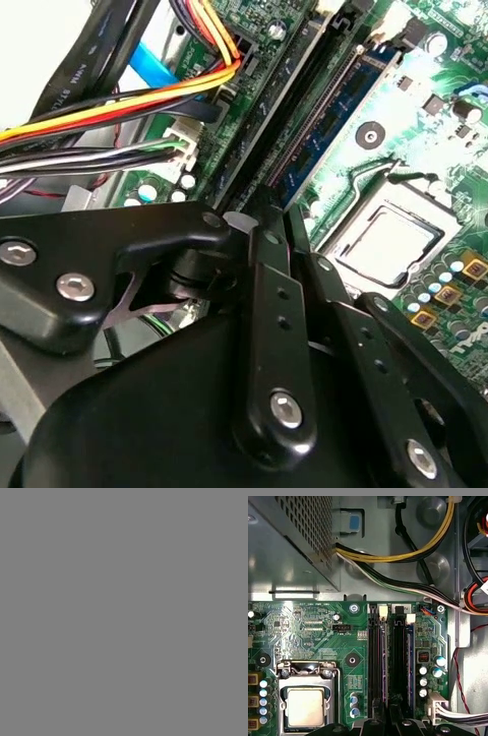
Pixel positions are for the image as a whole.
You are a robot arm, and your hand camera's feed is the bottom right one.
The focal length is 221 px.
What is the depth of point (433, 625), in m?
0.184
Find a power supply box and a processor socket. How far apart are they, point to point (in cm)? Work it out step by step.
Power supply box: at (263, 537), depth ≈ 6.9 cm
Processor socket: at (307, 704), depth ≈ 17.7 cm
Gap in the image plane ≈ 9.5 cm
Depth gap = 17.7 − 6.9 = 10.8 cm
Total distance = √(gap in the image plane² + depth gap²) = √(9.5² + 10.8²) = 14.4 cm
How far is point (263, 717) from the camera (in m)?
0.174
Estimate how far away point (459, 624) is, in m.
0.190
